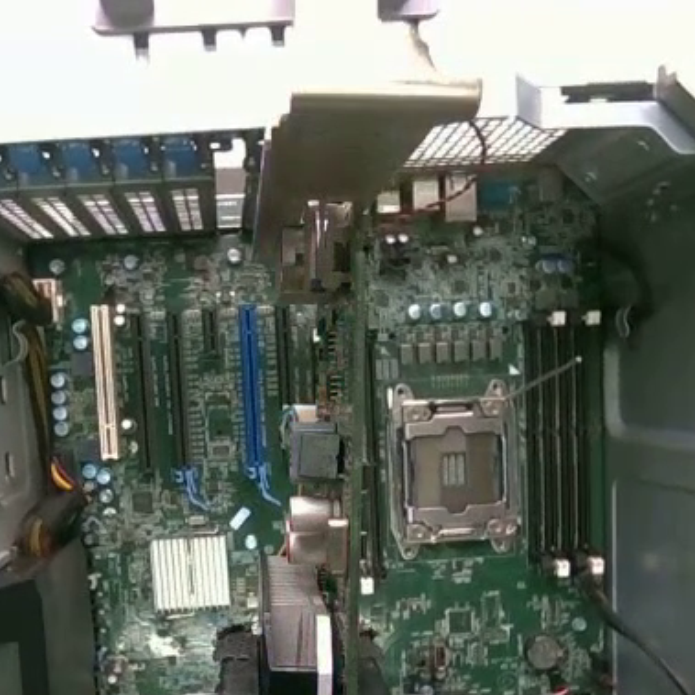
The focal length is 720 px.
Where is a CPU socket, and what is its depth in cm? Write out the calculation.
Pixel: (450, 446)
Opposite edges: (450, 401), (457, 542)
Apparent span = sqrt((457 - 450)^2 + (542 - 401)^2) = 141 px
Actual span: about 8.3 cm
Depth = focal length * actual span / apparent span = 720 * 8.3 / 141 = 42.4 cm
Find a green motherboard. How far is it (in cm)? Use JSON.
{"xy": [463, 312], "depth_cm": 41.2}
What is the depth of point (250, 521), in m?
0.423
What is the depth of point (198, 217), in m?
0.371
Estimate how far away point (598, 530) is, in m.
0.430
